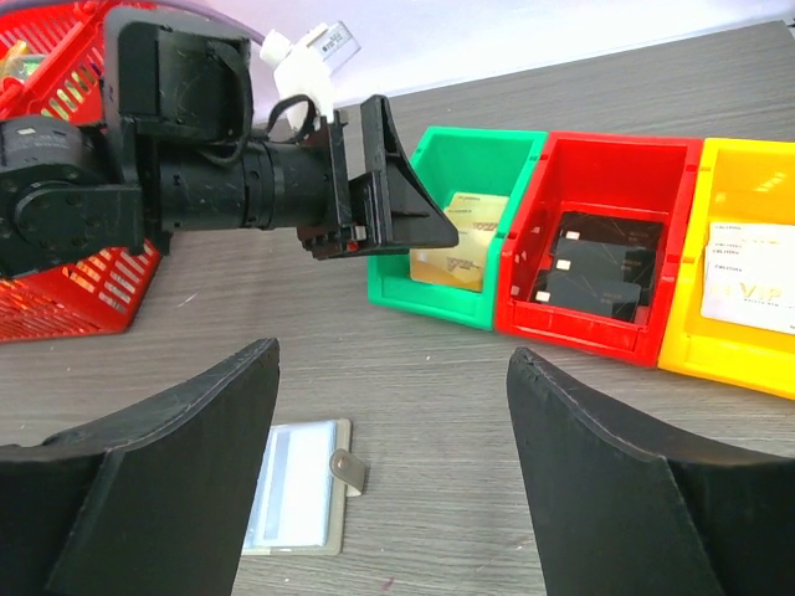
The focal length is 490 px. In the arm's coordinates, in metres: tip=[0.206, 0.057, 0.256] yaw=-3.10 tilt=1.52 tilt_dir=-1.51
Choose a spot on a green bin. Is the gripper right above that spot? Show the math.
Green bin: at (456, 160)
Going straight down, the gripper lands at: (505, 523)
Offset right in the image ~ -0.002 m
Offset up in the image ~ 0.329 m
Image right, in the arm's axes = (cos(yaw), sin(yaw)) = (cos(-3.10), sin(-3.10)) = (-0.999, -0.042)
Image up, in the arm's axes = (-sin(yaw), cos(yaw)) = (0.042, -0.999)
Move = offset right * image right + offset up * image up = -0.002 * (-0.999, -0.042) + 0.329 * (0.042, -0.999) = (0.016, -0.329) m
New position = tip + move = (0.206, 0.057) + (0.016, -0.329) = (0.222, -0.272) m
Length of the move = sqrt(0.016**2 + (-0.329)**2) = 0.329 m
Lined up (within 0.02 m)? 0.329 >= 0.02, so no
